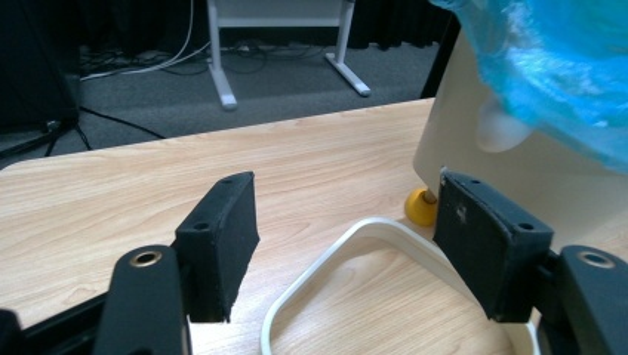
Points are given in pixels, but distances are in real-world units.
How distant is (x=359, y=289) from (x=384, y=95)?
1684 mm

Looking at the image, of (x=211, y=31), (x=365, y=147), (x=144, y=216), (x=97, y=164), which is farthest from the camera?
(x=211, y=31)

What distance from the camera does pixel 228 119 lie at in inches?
57.91

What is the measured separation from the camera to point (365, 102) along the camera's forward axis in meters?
1.746

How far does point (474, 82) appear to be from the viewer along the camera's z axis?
0.710 feet

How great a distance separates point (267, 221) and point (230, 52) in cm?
187.6

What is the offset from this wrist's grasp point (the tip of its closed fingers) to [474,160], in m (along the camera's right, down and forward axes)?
(0.107, -0.021, 0.121)

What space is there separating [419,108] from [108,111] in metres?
1.391

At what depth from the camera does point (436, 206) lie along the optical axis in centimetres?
33.4

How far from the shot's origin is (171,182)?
34.4 centimetres

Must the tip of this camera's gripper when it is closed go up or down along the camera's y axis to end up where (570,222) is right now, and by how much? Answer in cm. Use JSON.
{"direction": "down", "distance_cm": 2.1}

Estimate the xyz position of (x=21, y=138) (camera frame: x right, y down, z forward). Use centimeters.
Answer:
(-108.3, -14.8, 117.7)

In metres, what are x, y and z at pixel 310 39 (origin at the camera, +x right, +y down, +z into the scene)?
(-0.031, -0.928, 2.136)

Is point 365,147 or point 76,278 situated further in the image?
point 365,147

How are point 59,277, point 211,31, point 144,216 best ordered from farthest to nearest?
1. point 211,31
2. point 144,216
3. point 59,277

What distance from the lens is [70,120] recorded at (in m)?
1.262

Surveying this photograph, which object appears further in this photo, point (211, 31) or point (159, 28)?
point (159, 28)

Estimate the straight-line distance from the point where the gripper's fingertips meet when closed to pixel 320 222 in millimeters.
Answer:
223

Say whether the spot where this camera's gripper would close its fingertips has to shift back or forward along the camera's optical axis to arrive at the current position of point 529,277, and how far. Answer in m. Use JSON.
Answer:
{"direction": "back", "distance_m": 0.043}

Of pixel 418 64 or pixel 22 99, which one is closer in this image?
pixel 22 99

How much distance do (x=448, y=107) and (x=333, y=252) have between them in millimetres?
148

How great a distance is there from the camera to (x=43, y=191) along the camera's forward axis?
0.313 metres

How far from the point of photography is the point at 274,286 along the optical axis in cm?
27.8

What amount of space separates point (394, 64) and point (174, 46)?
137.9cm

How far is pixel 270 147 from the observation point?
15.97 inches

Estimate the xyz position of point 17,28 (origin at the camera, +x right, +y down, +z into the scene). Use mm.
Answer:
(-914, -459, 983)

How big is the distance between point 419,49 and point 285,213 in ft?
8.126
